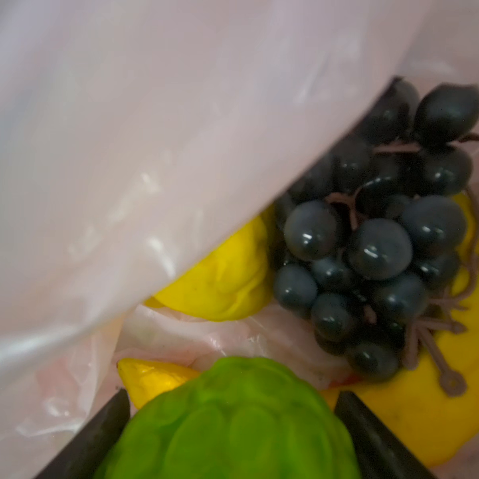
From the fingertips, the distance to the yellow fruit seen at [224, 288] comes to 39 mm.
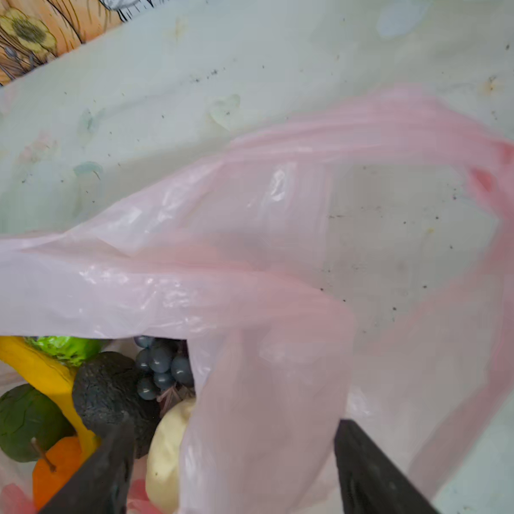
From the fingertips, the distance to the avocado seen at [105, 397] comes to 150 mm.
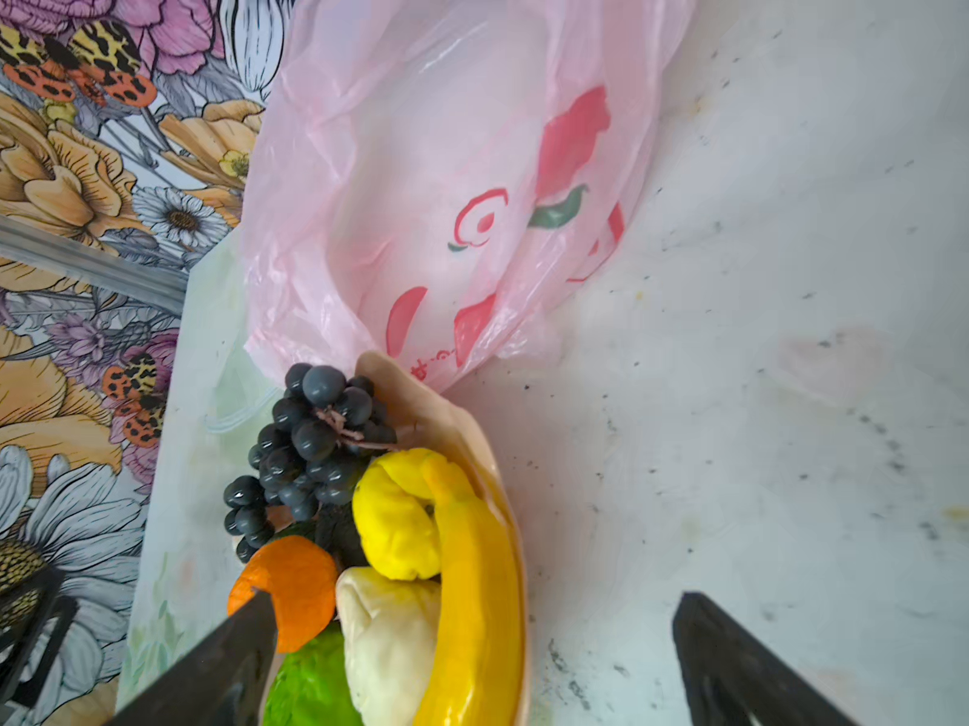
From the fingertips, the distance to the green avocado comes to 160 mm.
